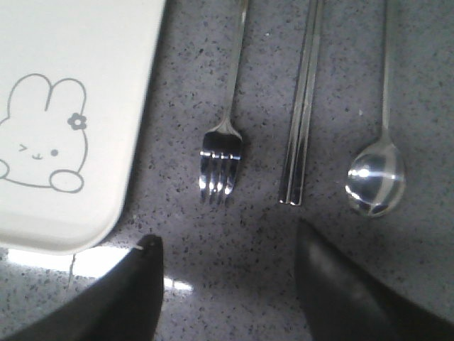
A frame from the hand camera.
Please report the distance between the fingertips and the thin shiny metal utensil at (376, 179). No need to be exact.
~14 cm
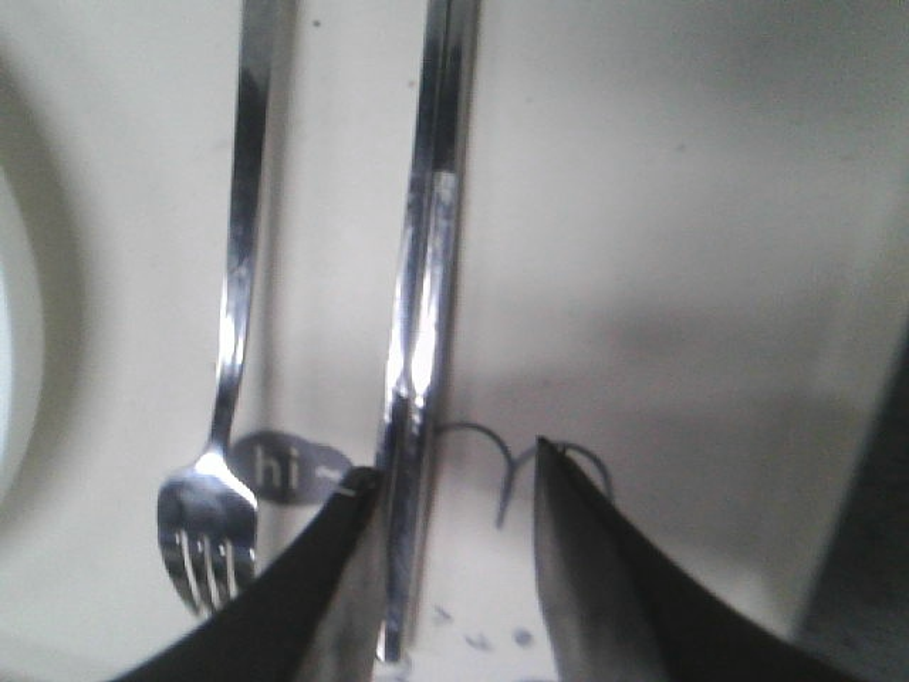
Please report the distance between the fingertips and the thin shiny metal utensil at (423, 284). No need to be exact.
~5 cm
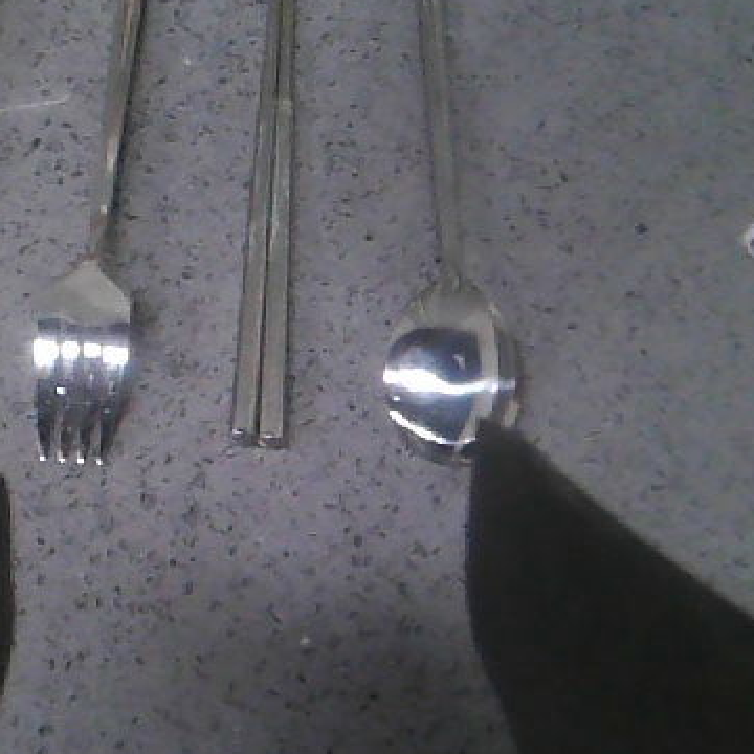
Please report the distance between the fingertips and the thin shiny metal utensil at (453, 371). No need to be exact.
~17 cm
